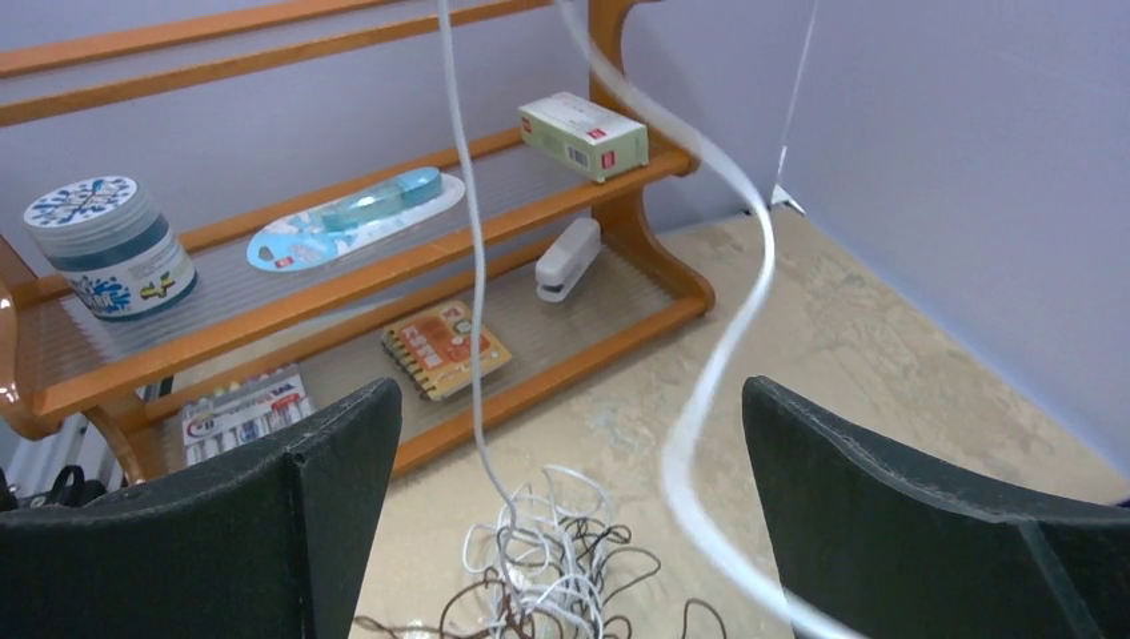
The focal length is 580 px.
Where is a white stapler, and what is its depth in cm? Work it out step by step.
Pixel: (566, 260)
Edges: (550, 245), (584, 271)
Span in pixels = √((584 − 550)² + (271 − 245)²) = 43 px
True span ≈ 4.4 cm
Depth = focal length × true span ÷ span in pixels = 580 × 4.4 ÷ 43 = 59.3 cm
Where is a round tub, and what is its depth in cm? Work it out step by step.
Pixel: (107, 246)
Edges: (68, 185), (156, 310)
Span in pixels = √((156 − 68)² + (310 − 185)²) = 153 px
True span ≈ 9.1 cm
Depth = focal length × true span ÷ span in pixels = 580 × 9.1 ÷ 153 = 34.5 cm
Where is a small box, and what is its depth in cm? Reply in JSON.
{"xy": [584, 135], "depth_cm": 45.2}
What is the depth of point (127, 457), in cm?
40.8
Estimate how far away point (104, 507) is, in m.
0.07
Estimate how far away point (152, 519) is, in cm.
6.2
